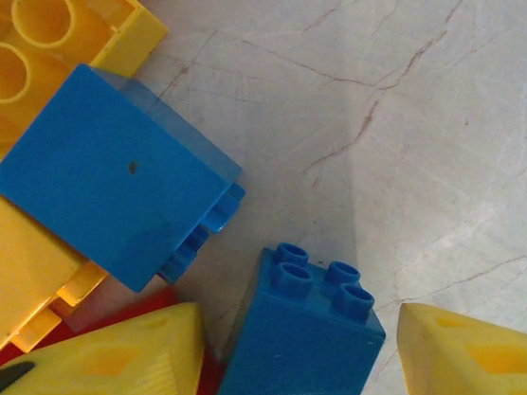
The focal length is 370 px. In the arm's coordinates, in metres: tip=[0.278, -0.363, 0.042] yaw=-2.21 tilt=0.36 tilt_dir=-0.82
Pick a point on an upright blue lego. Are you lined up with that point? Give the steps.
Upright blue lego: at (303, 352)
Where the gripper would land: (301, 323)
Gap right in the image ≈ 0.000 m
Gap up in the image ≈ -0.001 m
Image right, in the arm's axes = (cos(yaw), sin(yaw)) = (cos(-2.21), sin(-2.21)) = (-0.597, -0.803)
Image up, in the arm's axes = (-sin(yaw), cos(yaw)) = (0.803, -0.597)
Move = gap right · image right + gap up · image up = 0.000 · (-0.597, -0.803) + (-0.001) · (0.803, -0.597) = (-0.001, 0.001) m
Target = tip + move = (0.278, -0.363) + (-0.001, 0.001) = (0.277, -0.362) m
Length of the move = √((-0.001)² + 0.001²) = 0.001 m
Lined up (within 0.02 m)? 0.001 < 0.02, so yes
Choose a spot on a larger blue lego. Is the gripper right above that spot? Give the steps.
Larger blue lego: at (114, 182)
Where the gripper would land: (301, 323)
Gap right in the image ≈ -0.040 m
Gap up in the image ≈ 0.037 m
Image right, in the arm's axes = (cos(yaw), sin(yaw)) = (cos(-2.21), sin(-2.21)) = (-0.597, -0.803)
Image up, in the arm's axes = (-sin(yaw), cos(yaw)) = (0.803, -0.597)
Move = gap right · image right + gap up · image up = -0.040 · (-0.597, -0.803) + 0.037 · (0.803, -0.597) = (0.054, 0.010) m
Target = tip + move = (0.278, -0.363) + (0.054, 0.010) = (0.332, -0.353) m
Length of the move = √(0.054² + 0.010²) = 0.055 m
Lined up (within 0.02 m)? 0.055 ≥ 0.02, so no
